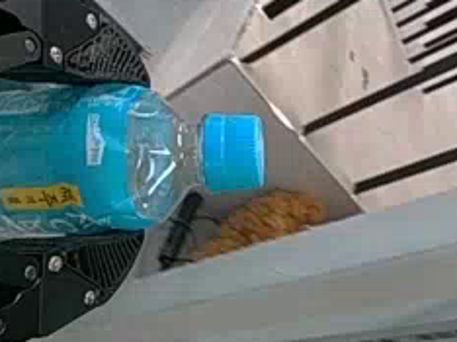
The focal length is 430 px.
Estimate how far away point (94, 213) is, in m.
0.153
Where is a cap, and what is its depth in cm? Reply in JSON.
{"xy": [233, 151], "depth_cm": 17.3}
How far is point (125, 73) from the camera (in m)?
0.168
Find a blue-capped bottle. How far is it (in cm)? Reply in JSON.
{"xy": [67, 161], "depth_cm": 14.8}
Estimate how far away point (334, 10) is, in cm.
103.0
